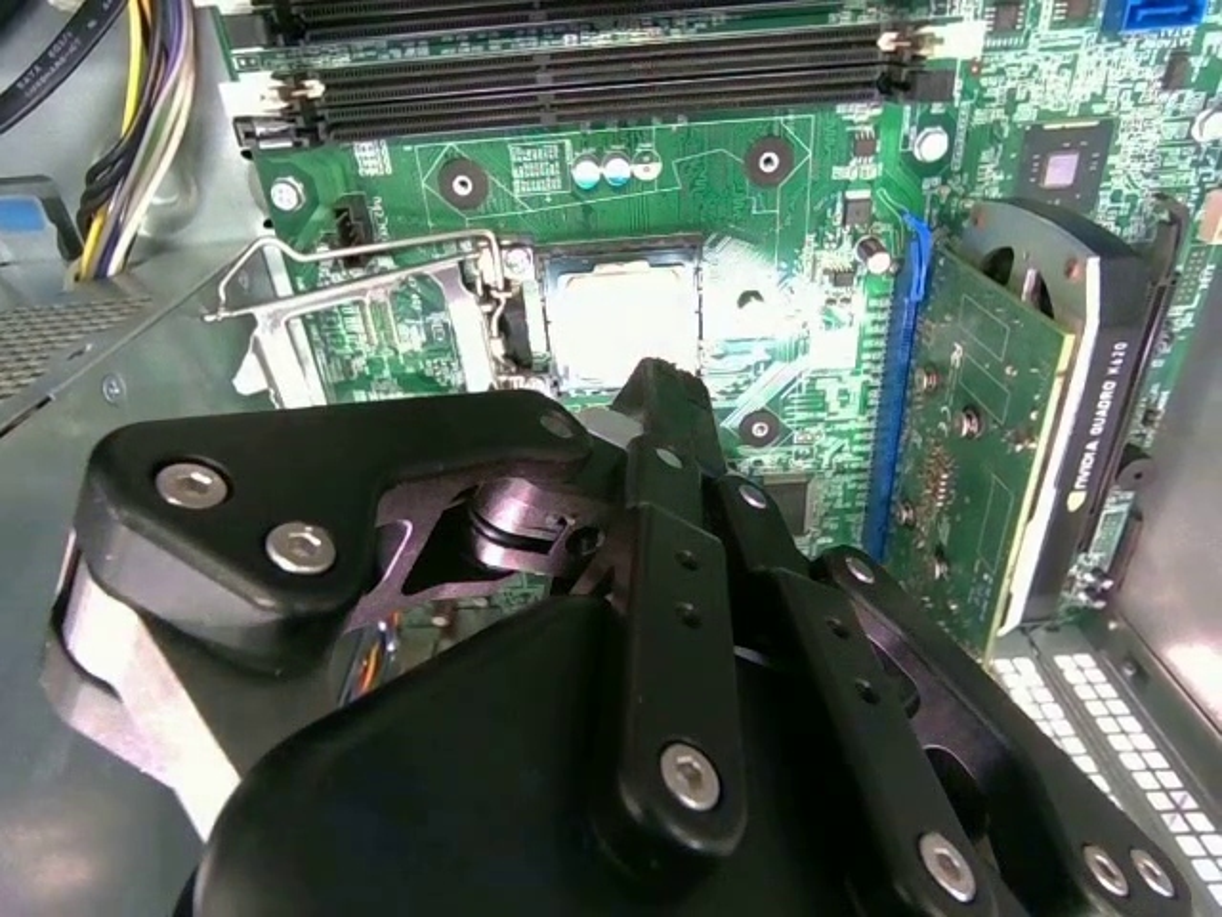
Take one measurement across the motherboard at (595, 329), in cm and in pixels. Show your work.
Physical span ≈ 24.6 cm
Endpoints: (260, 329), (1192, 329)
Span in pixels = 1192 − 260 = 932 px
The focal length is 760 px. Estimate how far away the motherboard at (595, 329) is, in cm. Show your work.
Depth = focal length × physical span / span in pixels = 760 × 24.6 / 932 = 20.1 cm
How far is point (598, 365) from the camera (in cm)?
20.6
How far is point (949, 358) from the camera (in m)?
0.176
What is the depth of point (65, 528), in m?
0.126
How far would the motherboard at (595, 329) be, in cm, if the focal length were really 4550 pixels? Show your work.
Depth = focal length × physical span / span in pixels = 4550 × 24.6 / 932 = 120.1 cm
